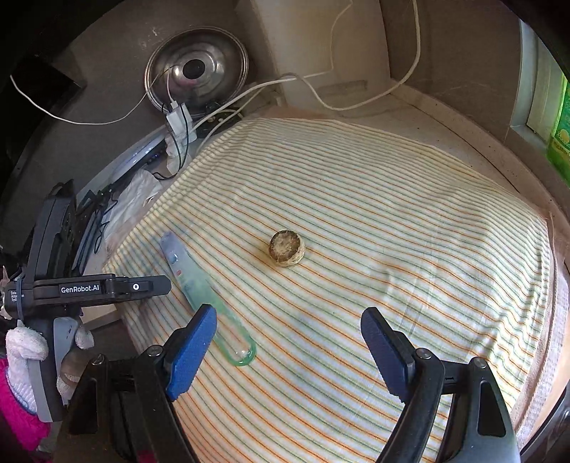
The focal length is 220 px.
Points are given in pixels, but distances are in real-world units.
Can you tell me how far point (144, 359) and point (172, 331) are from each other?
161 millimetres

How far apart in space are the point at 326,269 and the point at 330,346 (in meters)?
0.071

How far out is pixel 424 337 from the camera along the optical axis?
137 mm

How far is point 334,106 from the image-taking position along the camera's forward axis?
408 mm

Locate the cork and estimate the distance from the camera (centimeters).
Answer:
[287, 248], 20.1 centimeters

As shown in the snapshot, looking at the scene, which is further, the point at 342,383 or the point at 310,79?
the point at 310,79

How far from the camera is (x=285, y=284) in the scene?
0.651 ft

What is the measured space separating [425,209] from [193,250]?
0.270 m

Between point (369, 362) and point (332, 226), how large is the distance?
137mm

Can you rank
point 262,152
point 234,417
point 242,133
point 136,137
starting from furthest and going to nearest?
point 136,137
point 242,133
point 262,152
point 234,417

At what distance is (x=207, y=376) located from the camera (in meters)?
0.160

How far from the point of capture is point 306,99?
15.24 inches

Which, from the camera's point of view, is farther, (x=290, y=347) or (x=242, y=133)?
(x=242, y=133)

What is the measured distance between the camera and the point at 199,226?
0.264 metres

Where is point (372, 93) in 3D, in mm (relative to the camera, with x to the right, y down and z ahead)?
(206, -368, 403)

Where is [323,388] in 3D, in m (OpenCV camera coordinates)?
(0.027, 0.105, 0.138)

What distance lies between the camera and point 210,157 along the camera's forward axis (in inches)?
14.06

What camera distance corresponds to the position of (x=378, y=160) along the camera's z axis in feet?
0.859
